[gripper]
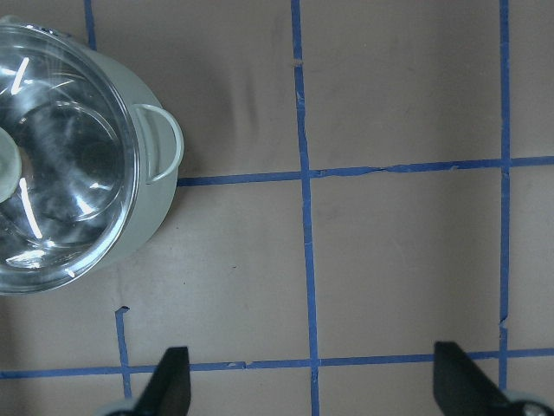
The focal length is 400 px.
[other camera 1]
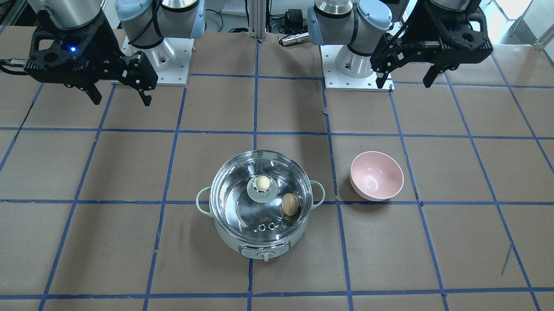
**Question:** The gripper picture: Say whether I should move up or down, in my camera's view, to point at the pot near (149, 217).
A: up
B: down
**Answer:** A: up

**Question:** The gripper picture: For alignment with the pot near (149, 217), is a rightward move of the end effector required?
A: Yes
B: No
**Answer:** B: No

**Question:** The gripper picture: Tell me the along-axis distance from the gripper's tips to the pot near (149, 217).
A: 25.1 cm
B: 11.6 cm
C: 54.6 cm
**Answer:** A: 25.1 cm

